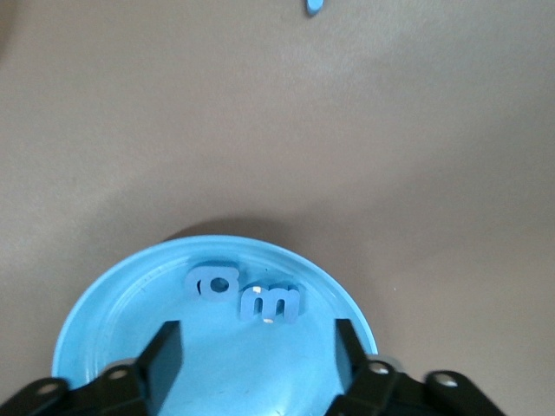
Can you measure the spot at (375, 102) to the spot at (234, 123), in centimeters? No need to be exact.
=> 9 centimetres
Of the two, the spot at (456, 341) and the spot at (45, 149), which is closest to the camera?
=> The spot at (45, 149)
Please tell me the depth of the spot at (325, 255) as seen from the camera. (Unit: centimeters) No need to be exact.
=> 22 centimetres
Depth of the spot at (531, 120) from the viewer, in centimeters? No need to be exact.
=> 21 centimetres
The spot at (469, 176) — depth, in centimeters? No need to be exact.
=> 21 centimetres
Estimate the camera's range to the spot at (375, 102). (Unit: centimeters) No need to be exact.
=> 20 centimetres
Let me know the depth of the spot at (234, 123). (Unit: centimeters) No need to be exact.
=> 20 centimetres
